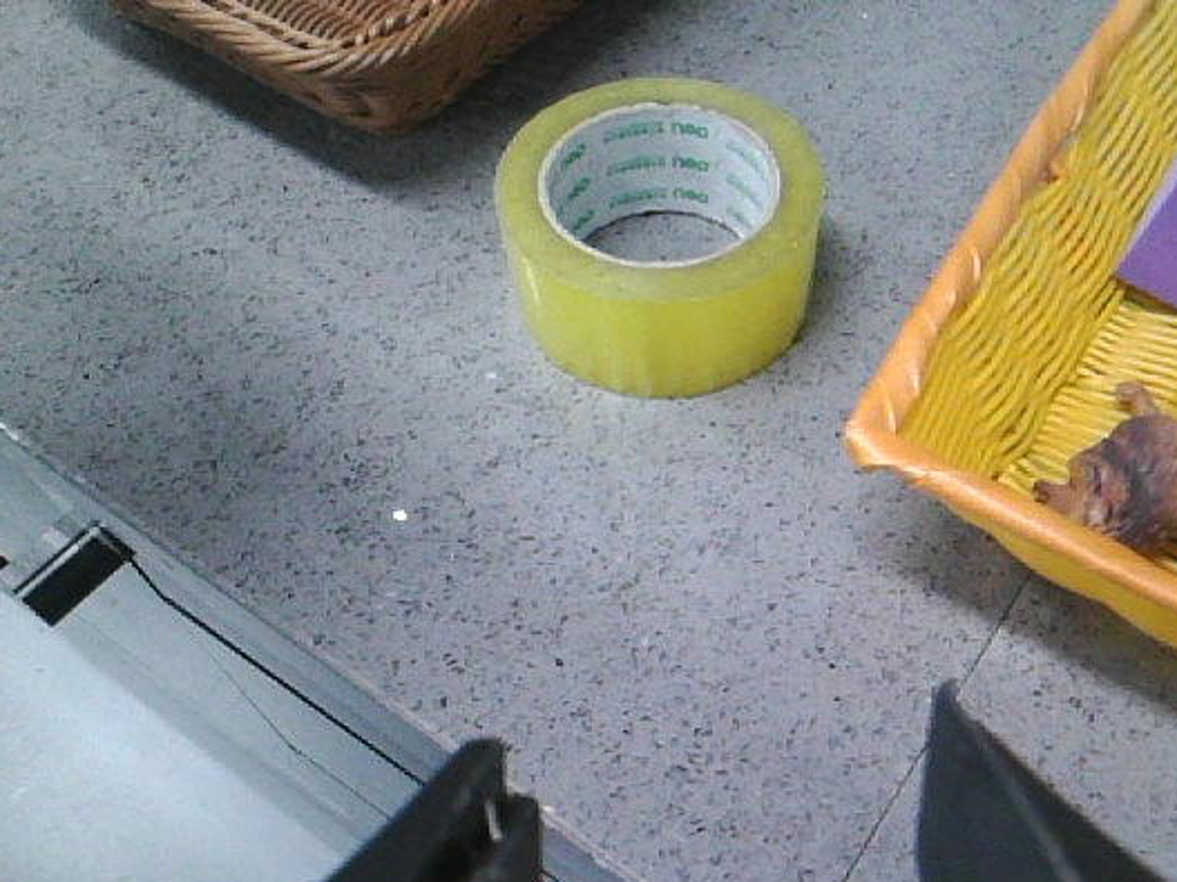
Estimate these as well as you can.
the tape at pixel (635, 146) depth (from camera): 15.9 inches.
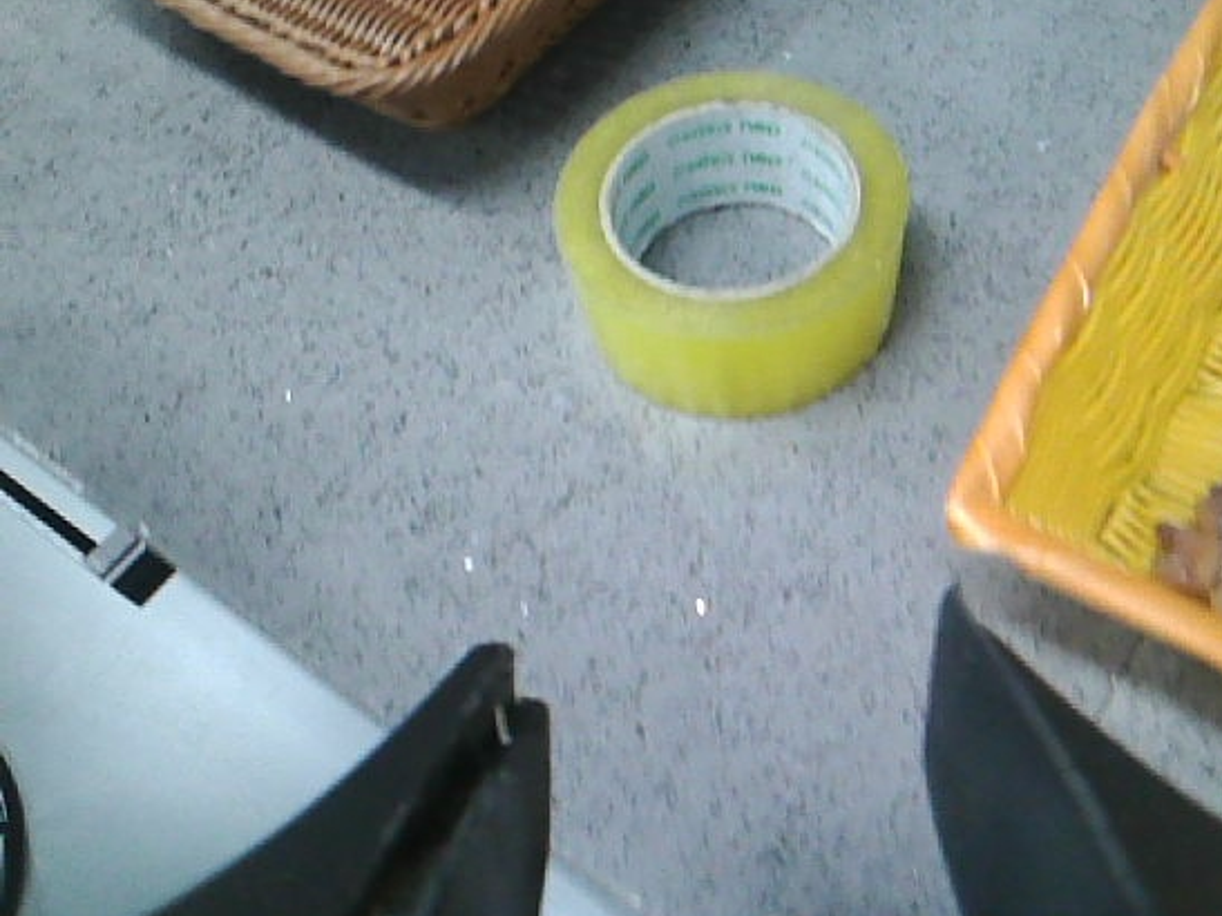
the bright yellow woven basket at pixel (1113, 423) depth (from camera): 12.1 inches.
